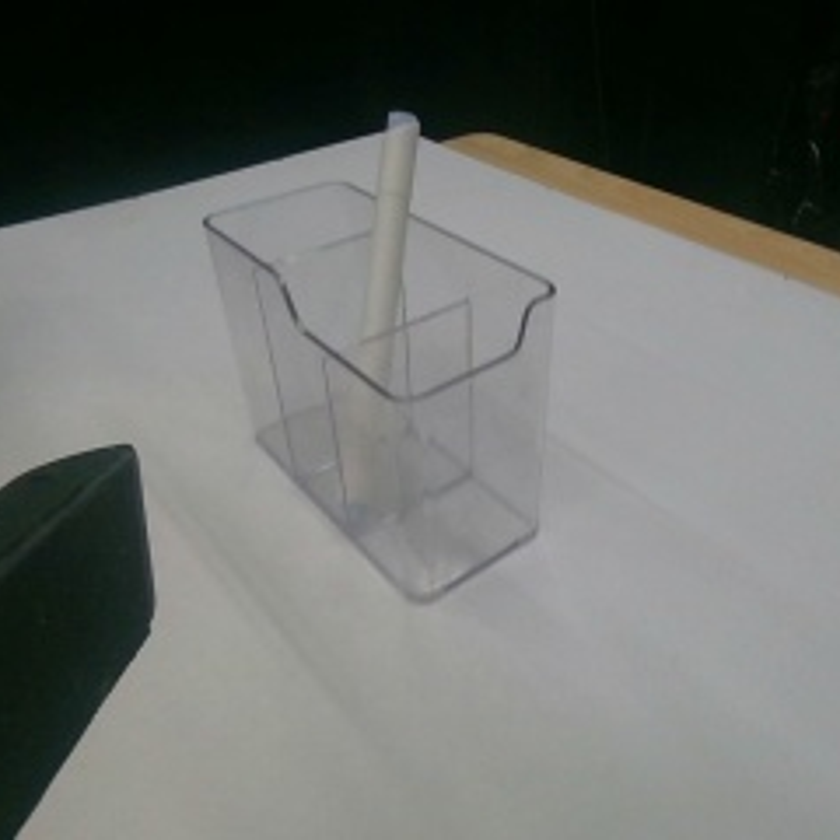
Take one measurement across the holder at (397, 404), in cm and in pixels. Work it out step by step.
Actual size: about 16.1 cm
Edges: (264, 198), (538, 520)
Size in pixels = sqrt((538 - 264)^2 + (520 - 198)^2) = 423 px
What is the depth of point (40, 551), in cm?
6.8
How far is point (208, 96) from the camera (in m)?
0.74
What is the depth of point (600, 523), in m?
0.29
